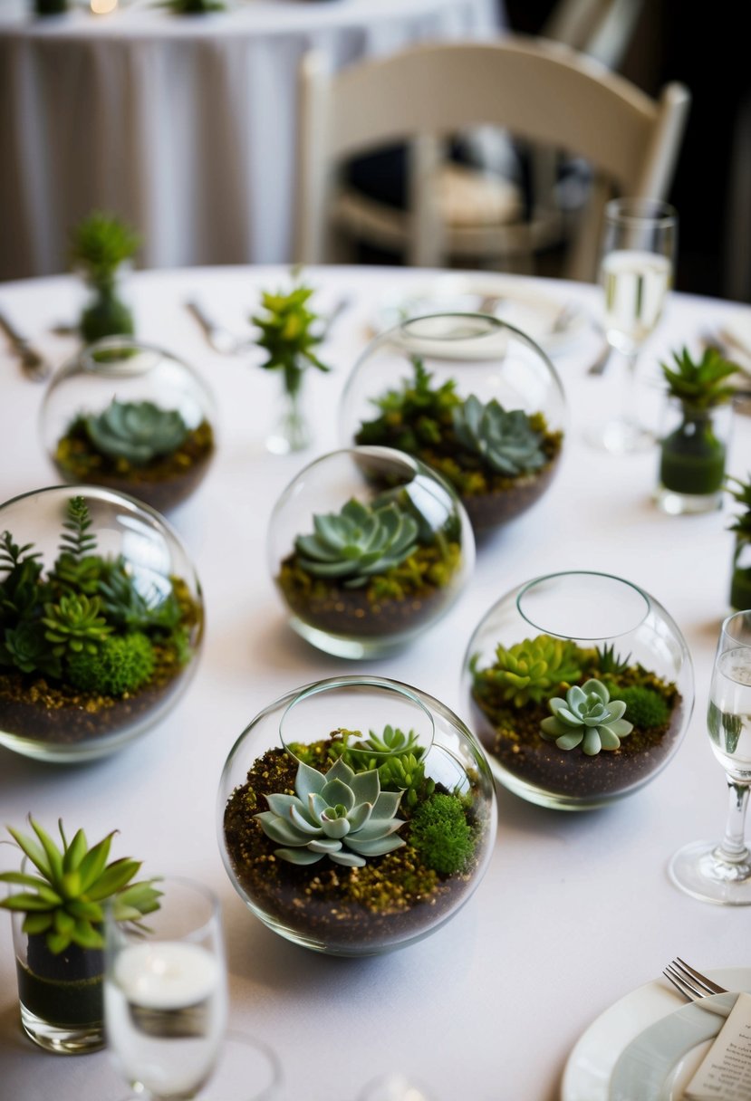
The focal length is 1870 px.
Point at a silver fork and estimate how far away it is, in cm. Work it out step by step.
Pixel: (690, 981)
Edges: (667, 967), (726, 993)
Apparent size = √((726 - 667)² + (993 - 967)²) = 64 px
Physical size ≈ 3.4 cm
Depth = focal length × physical size / apparent size = 1870 × 3.4 / 64 = 99.3 cm
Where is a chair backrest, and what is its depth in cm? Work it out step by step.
Pixel: (480, 98)
Edges: (302, 131), (685, 121)
Apparent size = √((685 - 302)² + (131 - 121)²) = 383 px
Physical size ≈ 40.6 cm
Depth = focal length × physical size / apparent size = 1870 × 40.6 / 383 = 198.2 cm
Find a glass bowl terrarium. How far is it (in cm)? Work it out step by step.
Pixel: (355, 815)
Edges: (251, 910), (460, 722)
Apparent size = √((460 - 251)² + (910 - 722)²) = 281 px
Physical size ≈ 14.8 cm
Depth = focal length × physical size / apparent size = 1870 × 14.8 / 281 = 98.5 cm
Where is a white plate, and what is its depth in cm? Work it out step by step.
Pixel: (507, 307)
Edges: (387, 294), (587, 319)
Apparent size = √((587 - 387)² + (319 - 294)²) = 202 px
Physical size ≈ 18.1 cm
Depth = focal length × physical size / apparent size = 1870 × 18.1 / 202 = 167.6 cm
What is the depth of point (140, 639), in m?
1.127
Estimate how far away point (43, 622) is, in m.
1.102
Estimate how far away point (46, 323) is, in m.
1.686
